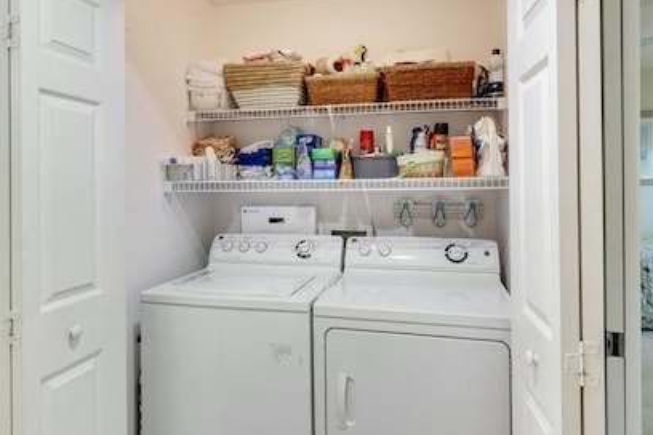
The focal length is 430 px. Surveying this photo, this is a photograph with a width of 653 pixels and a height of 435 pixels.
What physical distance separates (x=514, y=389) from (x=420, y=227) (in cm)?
103

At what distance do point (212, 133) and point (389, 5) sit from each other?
1.24 meters

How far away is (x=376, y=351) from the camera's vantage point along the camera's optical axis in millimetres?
1620

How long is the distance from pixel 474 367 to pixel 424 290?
43 centimetres

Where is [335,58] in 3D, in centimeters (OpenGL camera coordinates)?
(5, 87, -227)

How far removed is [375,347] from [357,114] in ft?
4.01

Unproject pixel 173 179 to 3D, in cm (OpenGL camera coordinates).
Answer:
(-75, 19, -213)

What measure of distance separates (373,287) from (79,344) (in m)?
1.14

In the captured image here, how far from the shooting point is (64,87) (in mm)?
1297

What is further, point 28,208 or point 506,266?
point 506,266

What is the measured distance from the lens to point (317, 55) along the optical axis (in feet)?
7.88

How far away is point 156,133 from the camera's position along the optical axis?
2023 millimetres

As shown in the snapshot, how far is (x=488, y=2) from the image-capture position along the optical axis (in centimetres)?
218

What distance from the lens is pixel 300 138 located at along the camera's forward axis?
2.26 metres

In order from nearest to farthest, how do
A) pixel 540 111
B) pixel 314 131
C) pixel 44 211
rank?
1. pixel 540 111
2. pixel 44 211
3. pixel 314 131

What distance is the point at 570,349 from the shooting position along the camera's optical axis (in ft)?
3.01

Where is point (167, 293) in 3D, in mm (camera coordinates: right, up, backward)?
(-663, -309, -1836)

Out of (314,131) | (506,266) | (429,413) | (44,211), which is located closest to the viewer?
(44,211)

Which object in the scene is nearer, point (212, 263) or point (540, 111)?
point (540, 111)

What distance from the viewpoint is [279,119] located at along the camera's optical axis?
241 centimetres

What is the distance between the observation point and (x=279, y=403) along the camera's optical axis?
1712 mm

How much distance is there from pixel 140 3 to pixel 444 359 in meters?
1.94
